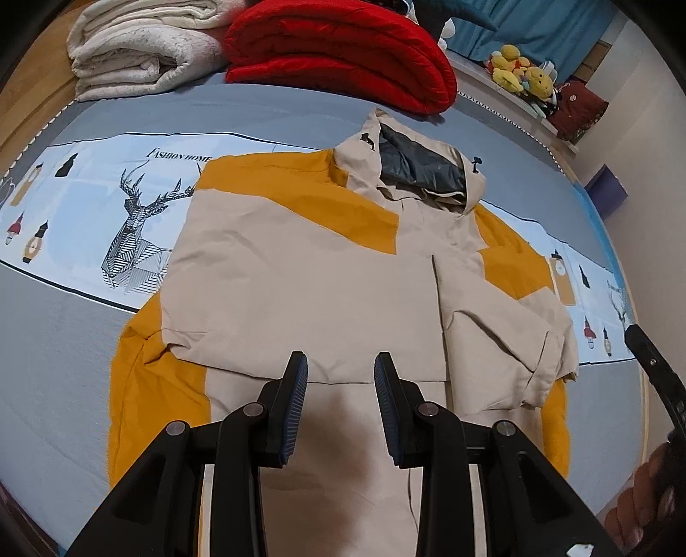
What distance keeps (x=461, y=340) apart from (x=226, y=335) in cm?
23.6

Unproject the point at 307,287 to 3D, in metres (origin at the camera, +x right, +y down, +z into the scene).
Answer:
(-0.035, -0.004, 0.259)

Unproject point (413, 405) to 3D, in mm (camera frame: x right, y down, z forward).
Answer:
(25, 40, 83)

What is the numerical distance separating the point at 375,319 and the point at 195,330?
0.572ft

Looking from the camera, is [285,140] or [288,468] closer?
[288,468]

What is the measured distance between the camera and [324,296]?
0.854 ft

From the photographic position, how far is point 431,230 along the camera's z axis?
0.345m

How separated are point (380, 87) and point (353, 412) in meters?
0.641

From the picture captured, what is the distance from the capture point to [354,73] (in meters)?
0.441

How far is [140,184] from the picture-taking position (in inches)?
10.94

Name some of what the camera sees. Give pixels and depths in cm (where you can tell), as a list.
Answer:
- grey bed sheet [56, 334]
- cream blanket [142, 47]
- deer [137, 232]: 25.2 cm
- red folded quilt [343, 47]

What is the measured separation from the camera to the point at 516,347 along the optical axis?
0.873 feet

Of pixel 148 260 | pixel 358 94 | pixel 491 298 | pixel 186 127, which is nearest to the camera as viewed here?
pixel 148 260

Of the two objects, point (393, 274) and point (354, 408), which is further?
point (393, 274)

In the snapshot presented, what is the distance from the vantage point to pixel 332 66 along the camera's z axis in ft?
1.388

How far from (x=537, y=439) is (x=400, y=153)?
18.71 inches

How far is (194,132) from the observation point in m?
0.344

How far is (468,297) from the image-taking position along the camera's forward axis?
278 millimetres
